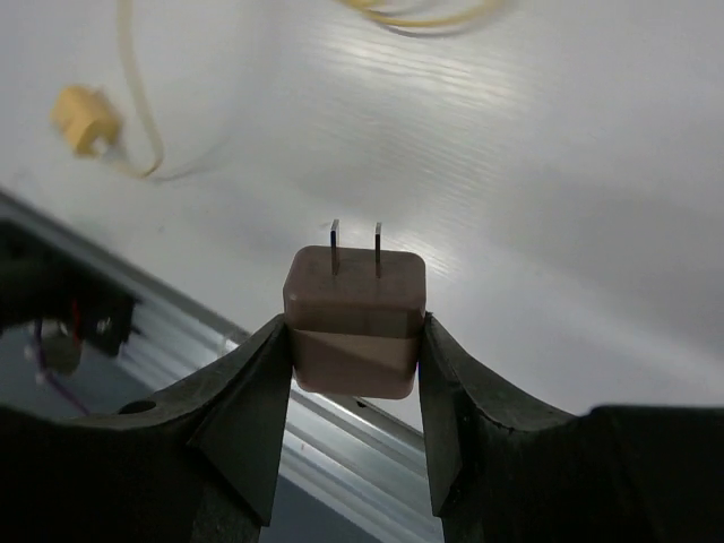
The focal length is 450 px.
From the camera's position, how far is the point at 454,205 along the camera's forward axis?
279 millimetres

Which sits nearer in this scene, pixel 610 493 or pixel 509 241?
pixel 610 493

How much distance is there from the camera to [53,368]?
0.473 meters

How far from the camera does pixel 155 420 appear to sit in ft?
0.208

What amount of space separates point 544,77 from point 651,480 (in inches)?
10.27

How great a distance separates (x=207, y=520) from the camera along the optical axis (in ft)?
0.248

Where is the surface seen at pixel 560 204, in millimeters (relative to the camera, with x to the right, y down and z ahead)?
(109, -37, 255)

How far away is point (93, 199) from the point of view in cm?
40.9

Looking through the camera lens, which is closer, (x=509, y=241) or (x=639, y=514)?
(x=639, y=514)

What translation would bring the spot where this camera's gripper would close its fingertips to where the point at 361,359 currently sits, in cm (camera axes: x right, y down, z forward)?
(0.2, 0.9, -1.6)

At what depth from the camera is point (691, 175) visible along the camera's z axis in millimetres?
228

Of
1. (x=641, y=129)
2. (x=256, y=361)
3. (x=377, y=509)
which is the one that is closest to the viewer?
(x=256, y=361)

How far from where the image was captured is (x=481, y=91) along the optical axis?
26.2cm

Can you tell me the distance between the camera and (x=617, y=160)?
0.240 metres

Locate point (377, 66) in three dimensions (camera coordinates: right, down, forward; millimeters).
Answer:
(4, -130, 284)

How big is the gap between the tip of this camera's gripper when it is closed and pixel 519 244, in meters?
0.155

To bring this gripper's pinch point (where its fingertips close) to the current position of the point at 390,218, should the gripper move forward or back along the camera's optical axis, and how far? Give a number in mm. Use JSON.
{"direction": "forward", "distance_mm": 148}

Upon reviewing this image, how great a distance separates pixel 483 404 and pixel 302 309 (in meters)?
0.065

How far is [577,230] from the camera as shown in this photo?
0.254 m

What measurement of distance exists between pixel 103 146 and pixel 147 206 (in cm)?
7.1

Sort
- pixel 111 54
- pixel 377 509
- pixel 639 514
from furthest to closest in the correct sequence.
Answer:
pixel 111 54, pixel 377 509, pixel 639 514

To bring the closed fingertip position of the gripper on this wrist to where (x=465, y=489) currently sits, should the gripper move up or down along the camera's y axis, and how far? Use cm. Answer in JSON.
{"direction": "down", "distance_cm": 1.7}

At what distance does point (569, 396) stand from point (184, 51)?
0.369 meters

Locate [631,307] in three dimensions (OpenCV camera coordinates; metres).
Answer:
(0.147, 0.021, 0.249)

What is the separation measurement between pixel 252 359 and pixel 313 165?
0.759ft

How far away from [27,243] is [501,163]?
1.483 ft

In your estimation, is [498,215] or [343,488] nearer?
[498,215]
